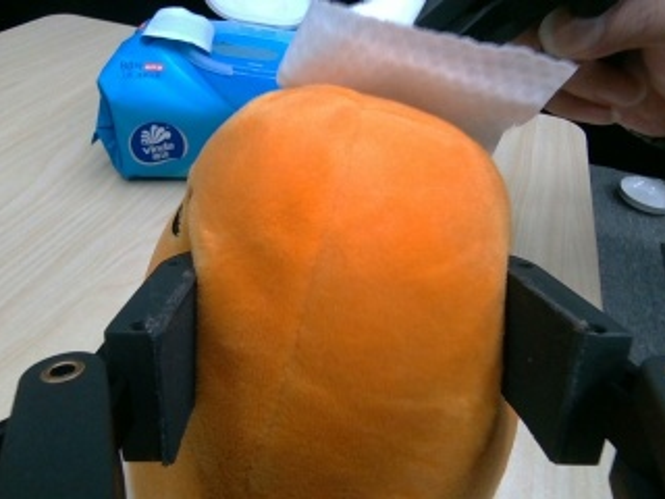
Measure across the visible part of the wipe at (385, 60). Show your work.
Physical size ≈ 6.3 cm
Endpoints: (297, 33), (541, 109)
Apparent size = sqrt((541 - 297)^2 + (109 - 33)^2) = 256 px
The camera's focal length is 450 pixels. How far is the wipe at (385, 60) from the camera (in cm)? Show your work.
Depth = focal length * physical size / apparent size = 450 * 6.3 / 256 = 11.1 cm
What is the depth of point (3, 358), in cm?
20.4
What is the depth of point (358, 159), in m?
0.079
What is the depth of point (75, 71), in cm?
42.1
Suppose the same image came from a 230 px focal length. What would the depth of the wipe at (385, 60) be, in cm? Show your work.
Depth = focal length * physical size / apparent size = 230 * 6.3 / 256 = 5.7 cm
